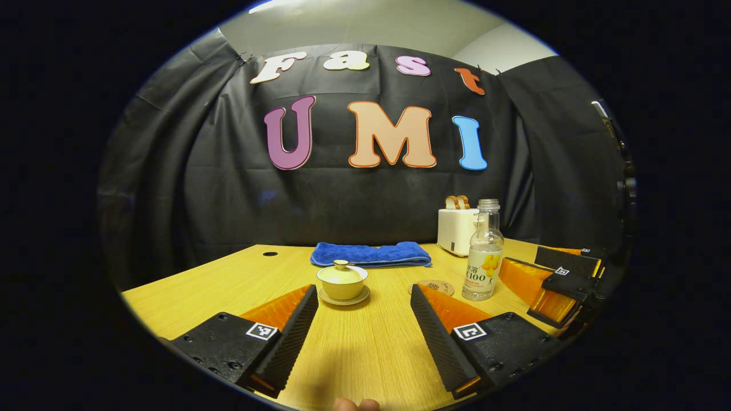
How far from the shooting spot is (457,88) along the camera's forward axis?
2.088 ft

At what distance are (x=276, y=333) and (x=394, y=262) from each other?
0.428 meters

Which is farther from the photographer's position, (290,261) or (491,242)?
(290,261)

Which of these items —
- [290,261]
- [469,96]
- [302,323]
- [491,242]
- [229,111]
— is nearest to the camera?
[302,323]

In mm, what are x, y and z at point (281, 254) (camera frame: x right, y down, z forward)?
(-288, 181, 568)

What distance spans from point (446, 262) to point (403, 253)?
135 mm

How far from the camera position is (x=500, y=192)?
2.194 feet

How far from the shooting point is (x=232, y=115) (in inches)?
22.47

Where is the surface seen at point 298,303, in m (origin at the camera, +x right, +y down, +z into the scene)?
(-0.047, 0.076, 0.106)

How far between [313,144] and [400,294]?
616 mm

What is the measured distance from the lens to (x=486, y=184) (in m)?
0.670

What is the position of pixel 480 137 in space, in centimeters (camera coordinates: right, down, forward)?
(52.8, -37.2, 65.4)

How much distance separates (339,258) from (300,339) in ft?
1.257

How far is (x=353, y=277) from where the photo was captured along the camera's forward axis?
0.875 ft

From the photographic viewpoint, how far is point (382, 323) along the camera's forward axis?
210mm

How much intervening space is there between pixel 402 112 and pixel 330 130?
11.79 inches

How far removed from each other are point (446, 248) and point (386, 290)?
350 millimetres

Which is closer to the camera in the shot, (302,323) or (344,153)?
(302,323)

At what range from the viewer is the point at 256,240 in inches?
26.65

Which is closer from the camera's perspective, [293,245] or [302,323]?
[302,323]

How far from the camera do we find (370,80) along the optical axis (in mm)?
621

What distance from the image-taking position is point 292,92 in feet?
1.970

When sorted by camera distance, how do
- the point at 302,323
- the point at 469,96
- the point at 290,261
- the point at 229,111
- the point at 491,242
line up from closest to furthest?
the point at 302,323
the point at 491,242
the point at 290,261
the point at 229,111
the point at 469,96
